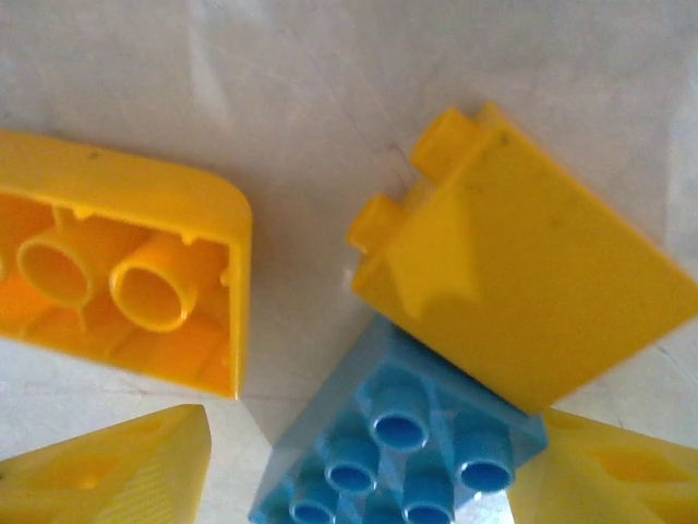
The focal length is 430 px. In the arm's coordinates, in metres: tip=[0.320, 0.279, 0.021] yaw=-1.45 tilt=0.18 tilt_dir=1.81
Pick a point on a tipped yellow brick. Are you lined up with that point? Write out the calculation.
Tipped yellow brick: at (524, 307)
Where the gripper would land: (350, 425)
Error right in the image ≈ 0.027 m
Error up in the image ≈ 0.040 m
Image right, in the arm's axes = (cos(yaw), sin(yaw)) = (cos(-1.45), sin(-1.45)) = (0.121, -0.993)
Image up, in the arm's axes = (-sin(yaw), cos(yaw)) = (0.993, 0.121)
Move = error right · image right + error up · image up = 0.027 · (0.121, -0.993) + 0.040 · (0.993, 0.121) = (0.043, -0.022) m
Target = tip + move = (0.320, 0.279) + (0.043, -0.022) = (0.363, 0.257) m
Length of the move = √(0.043² + (-0.022)²) = 0.048 m
Lined up (within 0.02 m)? 0.048 ≥ 0.02, so no
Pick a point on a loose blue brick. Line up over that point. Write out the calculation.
Loose blue brick: at (398, 448)
Where the gripper would land: (350, 425)
Error right in the image ≈ 0.011 m
Error up in the image ≈ 0.017 m (as if seen from straight overhead; perspective puts the point's pixel below the landing spot)
Image right, in the arm's axes = (cos(yaw), sin(yaw)) = (cos(-1.45), sin(-1.45)) = (0.121, -0.993)
Image up, in the arm's axes = (-sin(yaw), cos(yaw)) = (0.993, 0.121)
Move = error right · image right + error up · image up = 0.011 · (0.121, -0.993) + 0.017 · (0.993, 0.121) = (0.018, -0.009) m
Target = tip + move = (0.320, 0.279) + (0.018, -0.009) = (0.338, 0.270) m
Length of the move = √(0.018² + (-0.009)²) = 0.02012 m
Already lined up (within 0.02 m)? 0.02012 ≥ 0.02, so no
